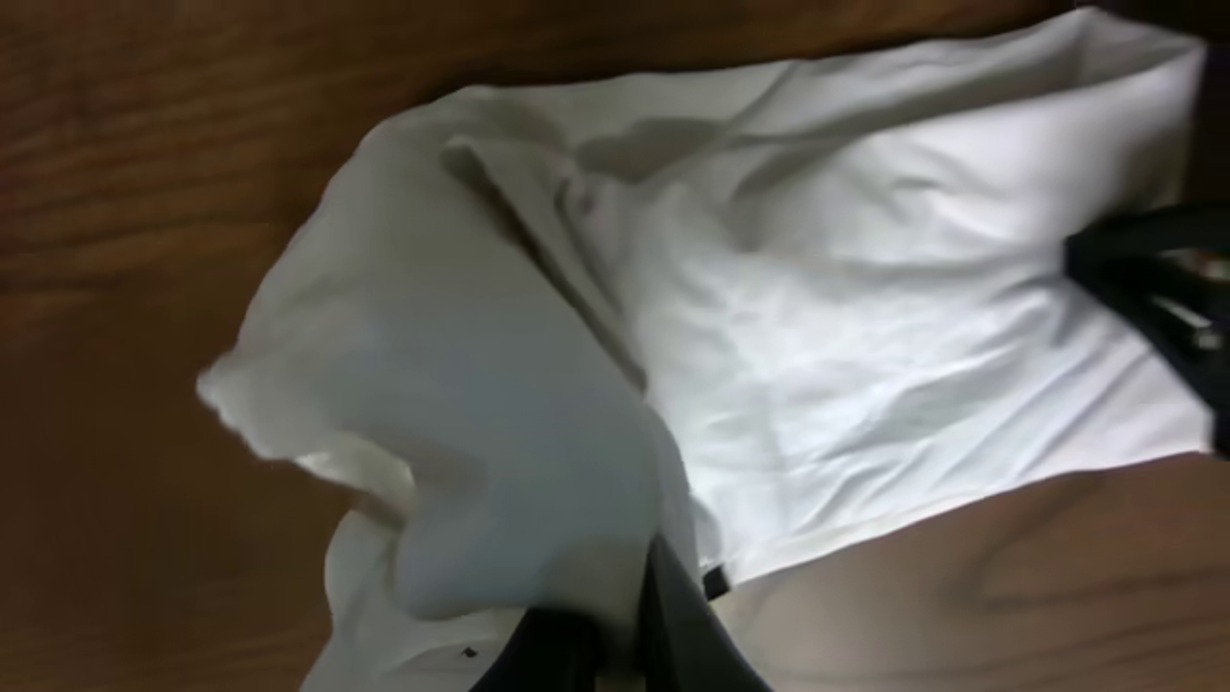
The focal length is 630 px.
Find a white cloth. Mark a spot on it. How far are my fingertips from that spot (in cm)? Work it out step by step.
Where the fingertips would meet: at (614, 569), depth ≈ 9.5 cm
White cloth: at (792, 220), depth ≈ 22.5 cm
Ahead = object depth - fingertip depth = 22.5 - 9.5 = 13.0 cm
Right of the fingertips ≈ 6.3 cm
Down from the fingertips ≈ -8.0 cm
Straight-line distance = √(ahead² + right² + down²) = √(13.0² + 6.3² + (-8.0)²) = 16.5 cm
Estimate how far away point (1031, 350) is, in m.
0.23
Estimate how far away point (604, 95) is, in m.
0.24
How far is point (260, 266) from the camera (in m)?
0.25
